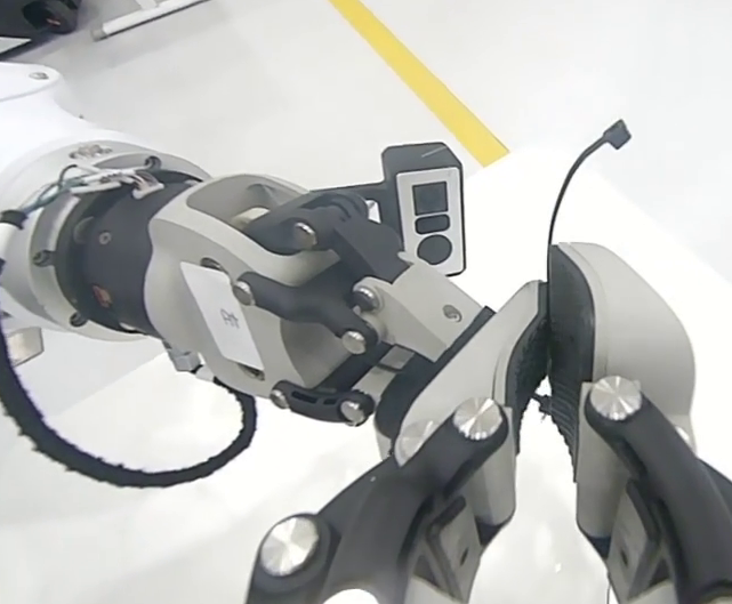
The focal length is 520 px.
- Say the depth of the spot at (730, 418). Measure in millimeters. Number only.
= 337
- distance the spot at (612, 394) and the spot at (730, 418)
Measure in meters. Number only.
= 0.361
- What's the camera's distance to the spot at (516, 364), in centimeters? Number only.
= 9.6
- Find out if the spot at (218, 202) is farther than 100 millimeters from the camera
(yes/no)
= yes
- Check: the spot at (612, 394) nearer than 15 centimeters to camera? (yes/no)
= yes
